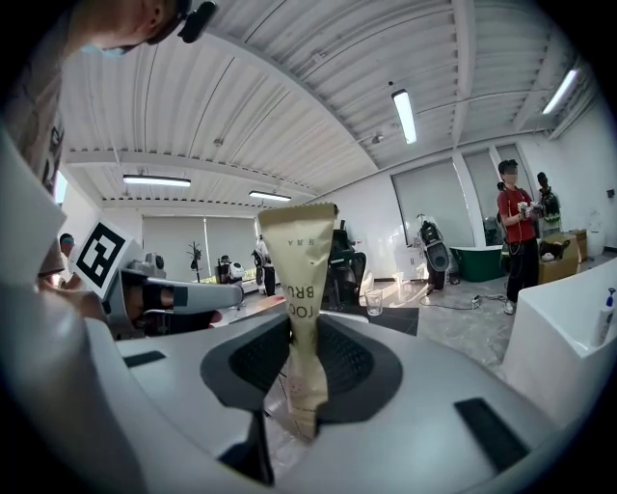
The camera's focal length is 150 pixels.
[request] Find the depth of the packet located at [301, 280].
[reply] 9 cm.
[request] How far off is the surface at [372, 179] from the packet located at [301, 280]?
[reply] 410 cm.
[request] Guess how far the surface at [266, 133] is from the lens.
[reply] 183 cm.
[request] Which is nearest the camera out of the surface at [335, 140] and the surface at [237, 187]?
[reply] The surface at [335, 140].
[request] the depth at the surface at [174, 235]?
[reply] 308 cm.
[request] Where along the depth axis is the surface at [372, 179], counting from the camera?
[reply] 342 cm.
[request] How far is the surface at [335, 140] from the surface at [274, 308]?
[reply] 270 cm.
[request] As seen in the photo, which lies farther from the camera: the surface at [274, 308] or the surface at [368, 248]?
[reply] The surface at [368, 248].
